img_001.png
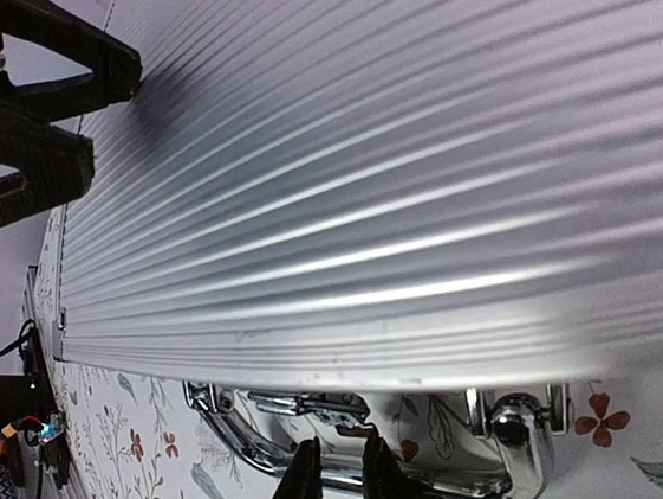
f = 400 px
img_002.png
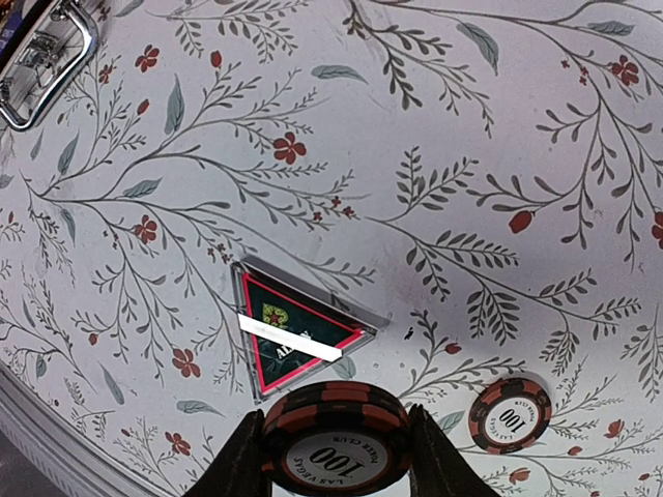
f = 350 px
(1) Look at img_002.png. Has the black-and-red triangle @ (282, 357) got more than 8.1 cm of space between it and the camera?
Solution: Yes.
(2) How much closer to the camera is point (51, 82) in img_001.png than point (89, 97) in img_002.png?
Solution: 7.0 cm.
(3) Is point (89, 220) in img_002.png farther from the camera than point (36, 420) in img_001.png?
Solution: No.
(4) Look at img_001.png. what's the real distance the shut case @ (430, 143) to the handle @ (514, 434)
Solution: Approximately 5.4 cm.
